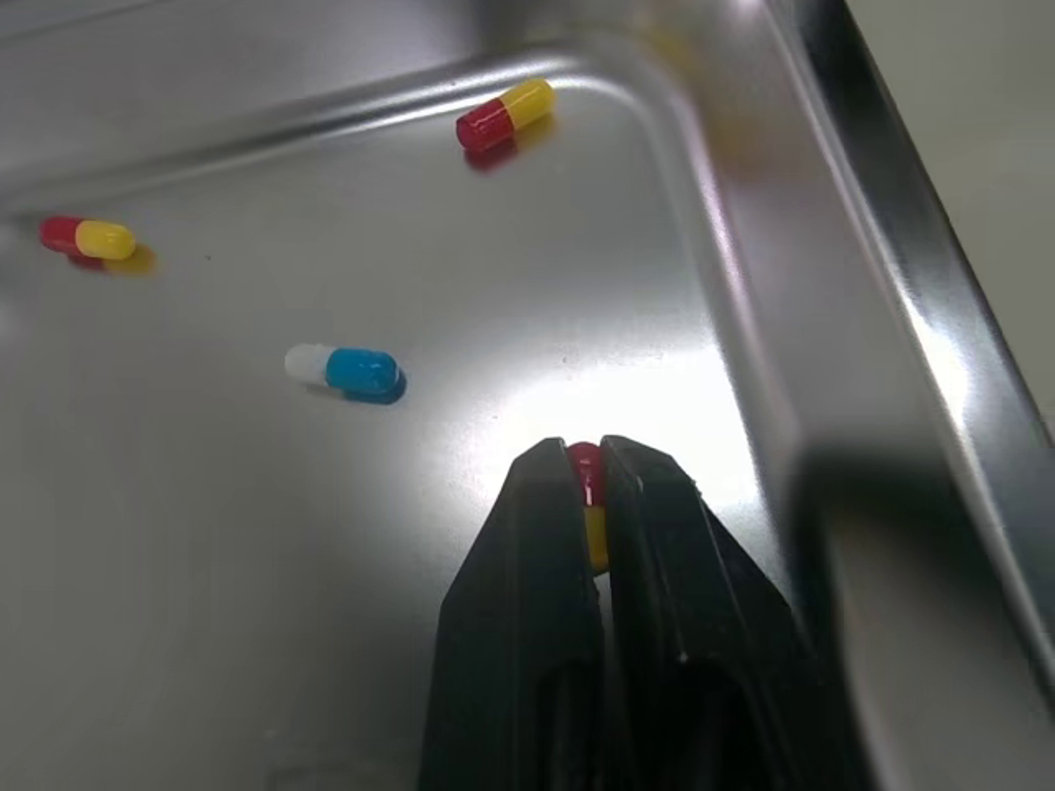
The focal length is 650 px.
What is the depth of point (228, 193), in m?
0.138
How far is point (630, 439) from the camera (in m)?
0.098
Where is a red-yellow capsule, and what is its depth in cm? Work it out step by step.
Position in the image: (63, 234)
Opposite edges: (39, 231), (136, 244)
Size in the image = sqrt((136 - 39)^2 + (244 - 231)^2) = 98 px
Actual size: about 2.0 cm
Depth = focal length * actual size / size in the image = 650 * 2.0 / 98 = 13.3 cm
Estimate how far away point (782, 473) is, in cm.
10.2
